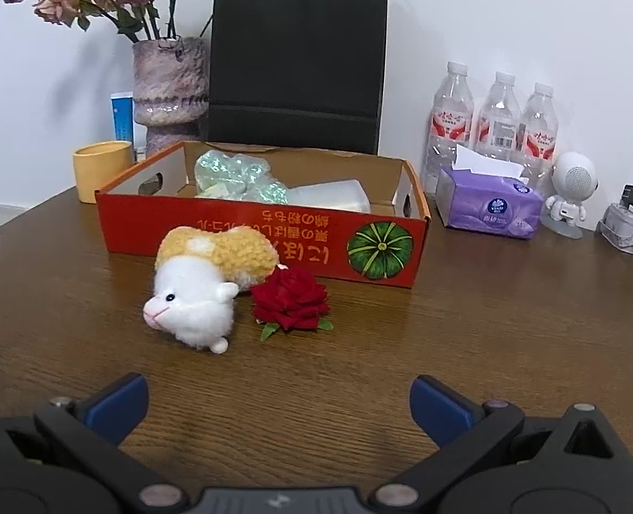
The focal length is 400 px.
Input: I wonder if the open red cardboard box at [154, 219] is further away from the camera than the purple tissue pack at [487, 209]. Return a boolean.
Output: false
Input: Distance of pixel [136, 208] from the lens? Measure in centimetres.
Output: 36.8 centimetres
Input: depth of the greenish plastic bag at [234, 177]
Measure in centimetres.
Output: 46.8 centimetres
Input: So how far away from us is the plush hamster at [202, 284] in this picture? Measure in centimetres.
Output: 27.2 centimetres
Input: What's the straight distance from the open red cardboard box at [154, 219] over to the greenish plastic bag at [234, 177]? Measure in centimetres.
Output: 12.8 centimetres
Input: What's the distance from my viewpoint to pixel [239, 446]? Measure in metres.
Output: 0.210 metres
